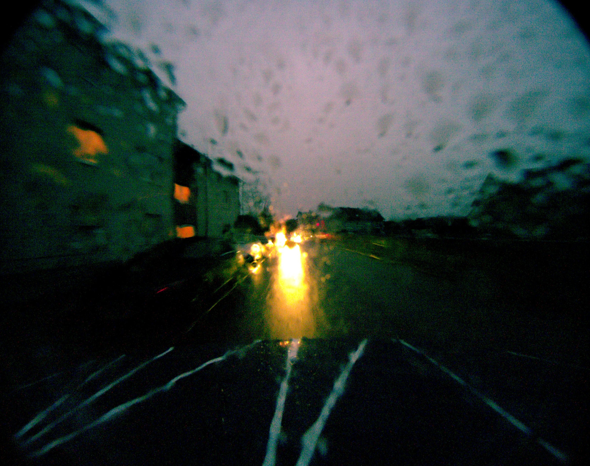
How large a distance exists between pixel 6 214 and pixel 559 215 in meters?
46.7

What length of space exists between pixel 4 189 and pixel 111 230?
2.68m

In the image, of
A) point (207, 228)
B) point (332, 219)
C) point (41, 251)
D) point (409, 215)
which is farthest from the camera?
point (332, 219)

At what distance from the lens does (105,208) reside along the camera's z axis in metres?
7.31

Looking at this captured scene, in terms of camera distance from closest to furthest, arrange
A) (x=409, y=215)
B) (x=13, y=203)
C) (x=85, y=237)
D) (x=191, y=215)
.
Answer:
(x=13, y=203), (x=85, y=237), (x=191, y=215), (x=409, y=215)

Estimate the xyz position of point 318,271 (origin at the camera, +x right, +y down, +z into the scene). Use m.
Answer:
(0.96, 1.59, 9.09)

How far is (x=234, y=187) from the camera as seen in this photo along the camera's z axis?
814 inches

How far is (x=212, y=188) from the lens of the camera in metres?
16.7

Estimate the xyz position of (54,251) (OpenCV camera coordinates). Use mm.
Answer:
(-6954, 451, 5974)

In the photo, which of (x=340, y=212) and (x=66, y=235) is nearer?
(x=66, y=235)

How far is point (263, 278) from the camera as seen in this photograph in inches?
318

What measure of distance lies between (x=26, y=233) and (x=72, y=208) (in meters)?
1.23

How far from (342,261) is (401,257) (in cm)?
310

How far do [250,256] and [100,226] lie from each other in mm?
5724

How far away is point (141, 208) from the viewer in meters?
8.71

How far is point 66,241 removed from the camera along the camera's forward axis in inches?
245

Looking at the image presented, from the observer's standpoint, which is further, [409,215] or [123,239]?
[409,215]

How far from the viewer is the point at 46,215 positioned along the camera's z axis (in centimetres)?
578

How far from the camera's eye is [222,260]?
18.1ft

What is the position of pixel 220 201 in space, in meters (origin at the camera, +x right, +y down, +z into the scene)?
(-6.54, -2.93, 18.00)

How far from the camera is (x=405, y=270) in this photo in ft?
28.5

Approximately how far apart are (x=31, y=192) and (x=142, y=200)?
338cm
